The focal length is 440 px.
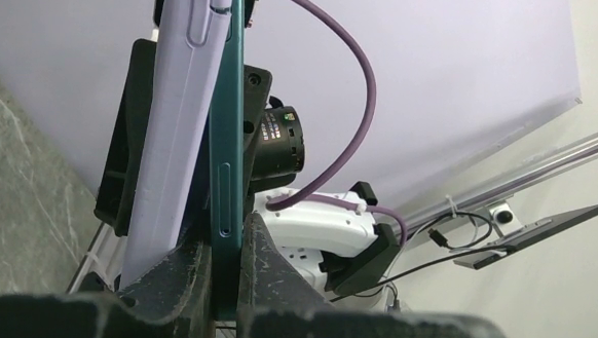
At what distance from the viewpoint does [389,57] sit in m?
0.769

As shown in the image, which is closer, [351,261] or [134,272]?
[134,272]

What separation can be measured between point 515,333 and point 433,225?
680 mm

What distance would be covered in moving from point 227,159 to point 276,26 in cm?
62.0

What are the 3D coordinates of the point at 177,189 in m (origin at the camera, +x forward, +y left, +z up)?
(0.097, 0.027, -0.005)

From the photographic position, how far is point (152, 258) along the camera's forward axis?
0.102 m

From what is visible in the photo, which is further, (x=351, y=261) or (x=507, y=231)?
(x=507, y=231)

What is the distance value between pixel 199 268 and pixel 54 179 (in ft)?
2.191

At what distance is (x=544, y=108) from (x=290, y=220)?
0.683 meters

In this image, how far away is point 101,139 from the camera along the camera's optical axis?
2.388 ft

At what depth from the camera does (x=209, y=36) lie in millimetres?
86

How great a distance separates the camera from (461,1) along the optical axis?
753mm

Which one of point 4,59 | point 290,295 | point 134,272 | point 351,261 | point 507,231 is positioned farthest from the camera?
point 507,231

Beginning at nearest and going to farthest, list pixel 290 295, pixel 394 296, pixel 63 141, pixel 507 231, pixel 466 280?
pixel 290 295 < pixel 63 141 < pixel 507 231 < pixel 394 296 < pixel 466 280

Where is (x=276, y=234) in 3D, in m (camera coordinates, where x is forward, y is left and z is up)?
(0.439, 0.023, -0.065)

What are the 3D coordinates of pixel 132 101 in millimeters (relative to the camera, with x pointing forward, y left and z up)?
(222, 86, 35)

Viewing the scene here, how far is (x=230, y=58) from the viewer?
3.82 inches

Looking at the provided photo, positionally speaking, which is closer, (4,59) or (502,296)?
(4,59)

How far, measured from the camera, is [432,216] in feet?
2.747

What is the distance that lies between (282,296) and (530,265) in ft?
4.150

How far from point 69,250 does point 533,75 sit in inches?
33.43

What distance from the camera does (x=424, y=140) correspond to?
863mm

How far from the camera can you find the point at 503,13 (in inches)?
30.73
